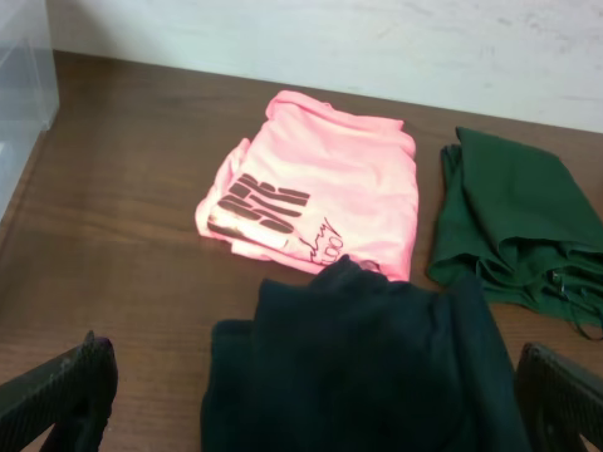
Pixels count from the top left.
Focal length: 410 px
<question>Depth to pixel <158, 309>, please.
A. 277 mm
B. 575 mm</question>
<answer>A</answer>
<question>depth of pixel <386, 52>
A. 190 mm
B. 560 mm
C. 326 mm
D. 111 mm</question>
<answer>B</answer>
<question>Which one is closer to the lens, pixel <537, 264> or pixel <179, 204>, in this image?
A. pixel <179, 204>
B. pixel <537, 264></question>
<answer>B</answer>
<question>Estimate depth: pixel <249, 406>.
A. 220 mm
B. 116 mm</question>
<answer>A</answer>
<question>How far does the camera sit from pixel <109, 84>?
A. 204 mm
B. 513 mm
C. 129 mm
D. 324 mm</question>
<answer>B</answer>
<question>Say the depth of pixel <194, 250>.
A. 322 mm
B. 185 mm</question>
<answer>A</answer>
